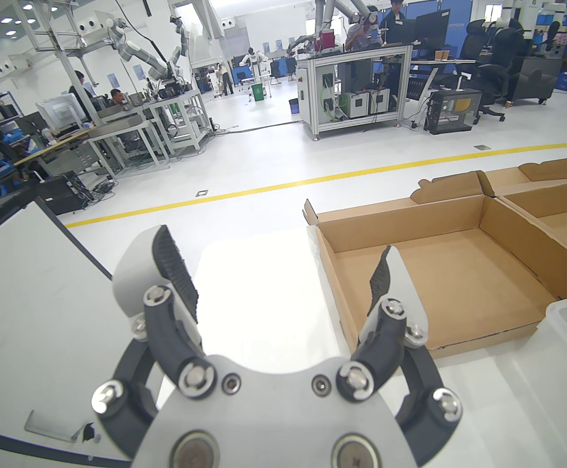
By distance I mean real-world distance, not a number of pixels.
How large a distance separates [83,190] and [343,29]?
175.74 inches

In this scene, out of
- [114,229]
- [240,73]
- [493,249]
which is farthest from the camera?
[240,73]

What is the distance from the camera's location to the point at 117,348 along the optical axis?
52.0 cm

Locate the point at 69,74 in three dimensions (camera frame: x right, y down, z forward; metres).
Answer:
(-2.941, -2.312, 2.697)

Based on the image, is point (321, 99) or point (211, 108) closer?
point (321, 99)

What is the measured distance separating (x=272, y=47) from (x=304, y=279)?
22.728 feet

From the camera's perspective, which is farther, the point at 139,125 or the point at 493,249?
the point at 139,125

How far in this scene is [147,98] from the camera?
10.514 ft

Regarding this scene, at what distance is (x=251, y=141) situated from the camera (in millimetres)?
3364

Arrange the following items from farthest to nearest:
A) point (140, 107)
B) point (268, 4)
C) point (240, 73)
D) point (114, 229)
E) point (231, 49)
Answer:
point (240, 73) > point (231, 49) > point (268, 4) > point (140, 107) > point (114, 229)

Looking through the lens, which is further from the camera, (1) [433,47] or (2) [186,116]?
(2) [186,116]

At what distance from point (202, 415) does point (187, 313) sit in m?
0.041

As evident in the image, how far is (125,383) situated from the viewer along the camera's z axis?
6.6cm

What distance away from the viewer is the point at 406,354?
76 mm

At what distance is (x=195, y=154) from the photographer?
3361 mm

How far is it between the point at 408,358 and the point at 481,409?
0.816ft

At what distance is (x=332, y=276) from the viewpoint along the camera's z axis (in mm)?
285

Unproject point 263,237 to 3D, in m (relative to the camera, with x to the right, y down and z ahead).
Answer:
(-0.026, 0.003, 0.474)

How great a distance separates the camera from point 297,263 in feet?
1.310

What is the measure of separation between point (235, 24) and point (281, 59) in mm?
1394

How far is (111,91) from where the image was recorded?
11.554 ft

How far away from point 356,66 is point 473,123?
172.0cm

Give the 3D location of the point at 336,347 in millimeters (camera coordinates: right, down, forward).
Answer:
(80, 146, 274)
